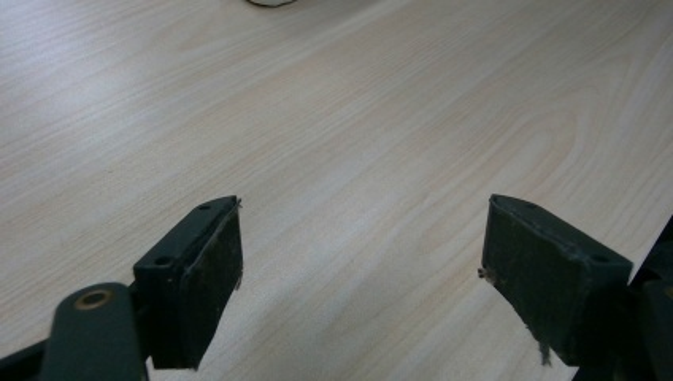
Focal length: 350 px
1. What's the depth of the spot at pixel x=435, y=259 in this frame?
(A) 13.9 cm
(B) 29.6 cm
(A)
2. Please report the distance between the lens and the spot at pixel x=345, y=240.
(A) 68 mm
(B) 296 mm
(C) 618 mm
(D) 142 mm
(D)
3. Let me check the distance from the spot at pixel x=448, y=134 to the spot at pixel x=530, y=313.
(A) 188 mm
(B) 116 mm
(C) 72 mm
(B)
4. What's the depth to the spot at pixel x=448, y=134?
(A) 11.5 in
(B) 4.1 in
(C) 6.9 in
(C)
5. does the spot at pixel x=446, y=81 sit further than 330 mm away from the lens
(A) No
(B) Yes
(A)
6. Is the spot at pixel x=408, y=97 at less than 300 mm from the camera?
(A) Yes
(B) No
(A)
